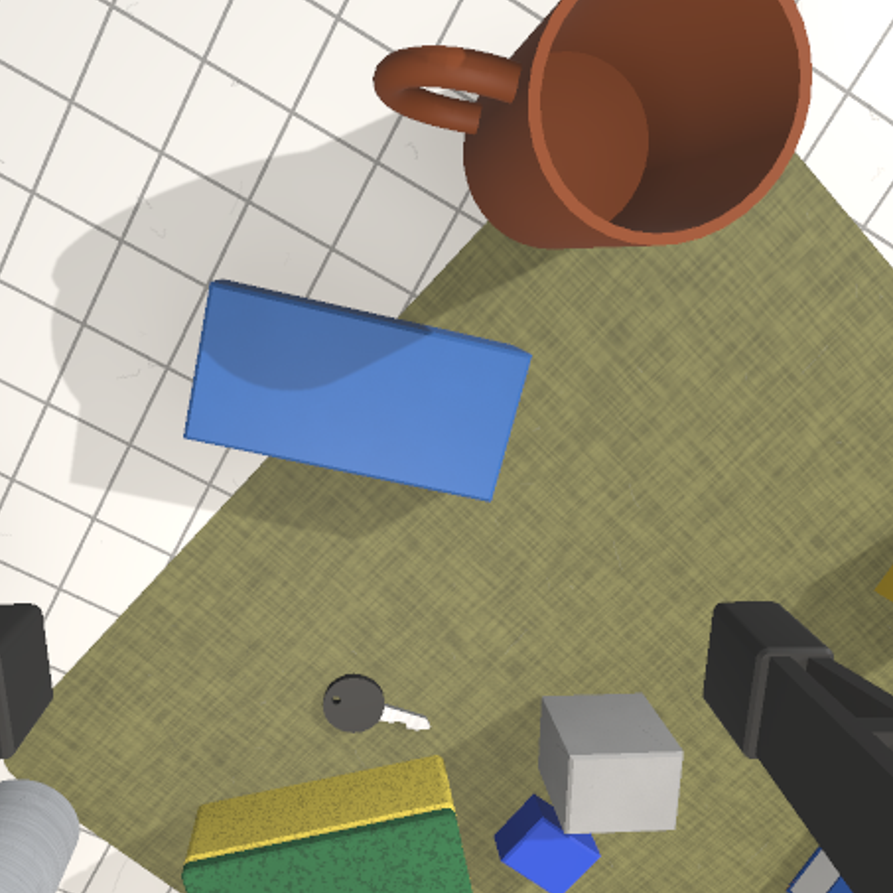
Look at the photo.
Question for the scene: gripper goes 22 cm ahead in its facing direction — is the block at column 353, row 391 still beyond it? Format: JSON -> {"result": false}
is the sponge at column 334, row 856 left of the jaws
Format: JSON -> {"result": true}
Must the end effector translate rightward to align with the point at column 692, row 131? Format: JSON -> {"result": true}
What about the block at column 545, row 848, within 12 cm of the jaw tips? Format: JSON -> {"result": false}
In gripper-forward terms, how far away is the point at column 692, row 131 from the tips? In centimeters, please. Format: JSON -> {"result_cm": 16.1}
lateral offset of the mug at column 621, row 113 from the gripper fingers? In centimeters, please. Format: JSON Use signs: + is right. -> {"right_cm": 8.8}
